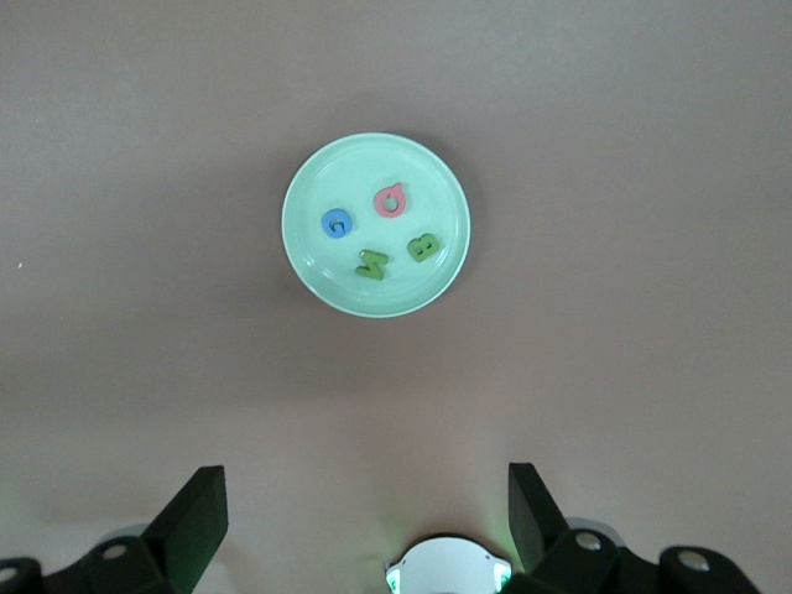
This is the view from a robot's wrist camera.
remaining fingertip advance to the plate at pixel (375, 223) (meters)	0.373
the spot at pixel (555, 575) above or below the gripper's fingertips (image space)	below
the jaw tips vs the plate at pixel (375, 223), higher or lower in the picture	lower
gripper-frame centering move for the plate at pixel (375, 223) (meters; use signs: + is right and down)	-0.011, -0.100
